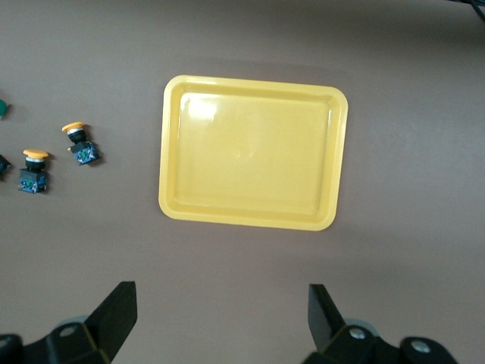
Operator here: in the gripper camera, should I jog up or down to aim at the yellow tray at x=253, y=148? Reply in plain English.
Shift up.
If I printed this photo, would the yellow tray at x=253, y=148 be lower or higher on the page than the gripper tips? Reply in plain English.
The yellow tray at x=253, y=148 is higher in the photo.
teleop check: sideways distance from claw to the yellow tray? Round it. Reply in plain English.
3 cm right.
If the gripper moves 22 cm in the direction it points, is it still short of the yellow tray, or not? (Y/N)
Y
